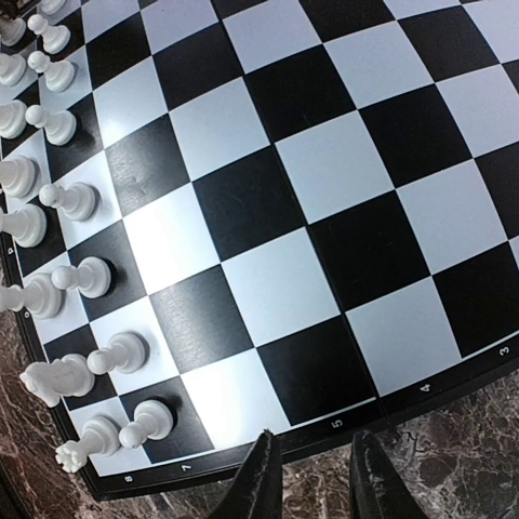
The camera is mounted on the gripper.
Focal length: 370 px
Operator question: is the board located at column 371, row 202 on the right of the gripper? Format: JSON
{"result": true}
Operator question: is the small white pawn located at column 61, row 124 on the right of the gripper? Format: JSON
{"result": false}
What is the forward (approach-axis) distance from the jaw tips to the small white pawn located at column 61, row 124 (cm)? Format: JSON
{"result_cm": 7.4}
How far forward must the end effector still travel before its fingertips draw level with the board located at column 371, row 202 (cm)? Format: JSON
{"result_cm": 5.6}
